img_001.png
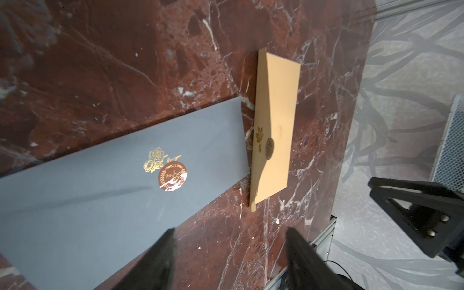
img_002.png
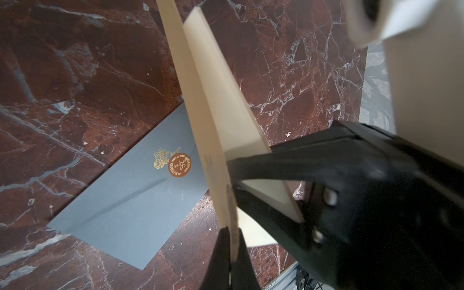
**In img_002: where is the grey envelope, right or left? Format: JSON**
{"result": "left"}

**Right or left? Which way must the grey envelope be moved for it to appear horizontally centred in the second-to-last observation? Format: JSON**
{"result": "right"}

